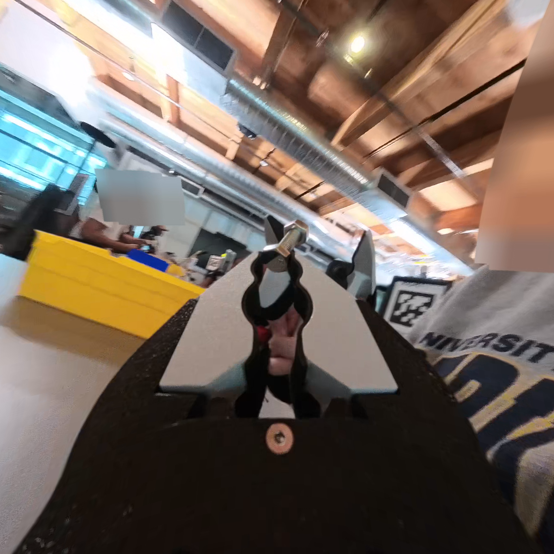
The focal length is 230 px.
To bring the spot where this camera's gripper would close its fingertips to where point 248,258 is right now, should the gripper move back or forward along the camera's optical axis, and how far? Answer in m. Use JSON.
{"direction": "back", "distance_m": 0.030}

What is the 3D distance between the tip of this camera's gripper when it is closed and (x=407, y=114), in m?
3.68

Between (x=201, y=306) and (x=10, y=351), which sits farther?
(x=10, y=351)

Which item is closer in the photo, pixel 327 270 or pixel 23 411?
pixel 23 411

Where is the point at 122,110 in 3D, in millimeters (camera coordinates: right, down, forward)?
(-2647, -2850, 3982)

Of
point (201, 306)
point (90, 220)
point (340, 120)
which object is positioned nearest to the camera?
point (201, 306)

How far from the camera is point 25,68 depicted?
322.4cm

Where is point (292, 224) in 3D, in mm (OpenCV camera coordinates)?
(11, -36, 158)

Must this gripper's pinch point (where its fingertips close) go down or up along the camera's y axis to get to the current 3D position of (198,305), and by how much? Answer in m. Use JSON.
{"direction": "down", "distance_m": 0.026}

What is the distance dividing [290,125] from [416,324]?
9.446 feet

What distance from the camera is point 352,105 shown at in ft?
9.79

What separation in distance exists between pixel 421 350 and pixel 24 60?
5.62 meters

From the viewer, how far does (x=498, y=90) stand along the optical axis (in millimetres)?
2253

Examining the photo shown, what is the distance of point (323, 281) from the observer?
4.17 inches

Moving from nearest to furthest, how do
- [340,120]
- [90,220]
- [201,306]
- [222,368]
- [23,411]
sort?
[222,368] < [201,306] < [23,411] < [90,220] < [340,120]

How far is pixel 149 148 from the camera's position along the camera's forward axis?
482.6cm

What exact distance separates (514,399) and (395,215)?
12.077 feet

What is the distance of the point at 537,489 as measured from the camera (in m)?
0.14

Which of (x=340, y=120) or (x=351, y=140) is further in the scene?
(x=340, y=120)

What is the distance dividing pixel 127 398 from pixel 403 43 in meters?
3.32

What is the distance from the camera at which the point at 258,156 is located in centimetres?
462.9

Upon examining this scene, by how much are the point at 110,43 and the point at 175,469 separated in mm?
5514

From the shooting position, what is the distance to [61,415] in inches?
6.78

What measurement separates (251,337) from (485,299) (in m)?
0.32

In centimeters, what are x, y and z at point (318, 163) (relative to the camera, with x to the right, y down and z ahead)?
(53.2, -144.3, 294.6)

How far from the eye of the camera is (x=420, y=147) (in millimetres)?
3172

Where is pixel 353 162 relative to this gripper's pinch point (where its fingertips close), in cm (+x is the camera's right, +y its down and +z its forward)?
(98.2, -145.8, 284.0)
